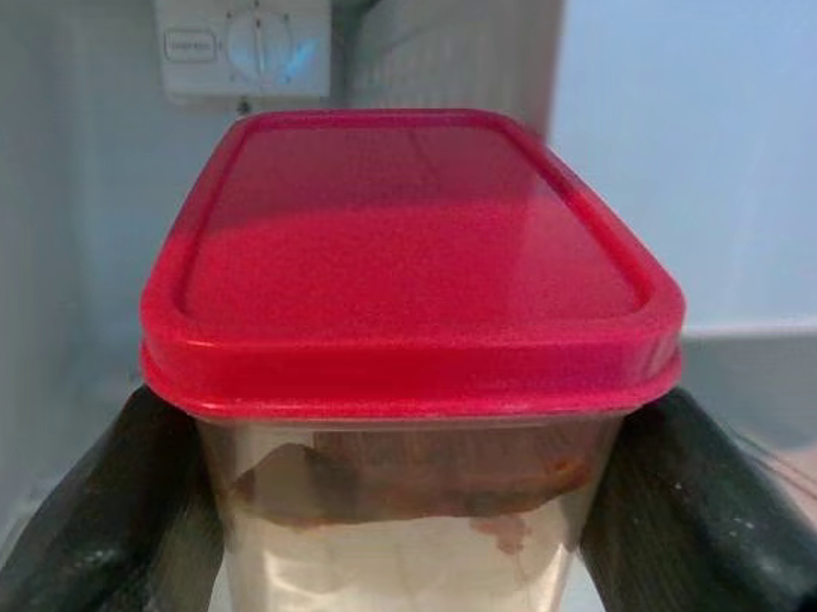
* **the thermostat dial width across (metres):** 0.035
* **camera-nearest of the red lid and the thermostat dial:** red lid
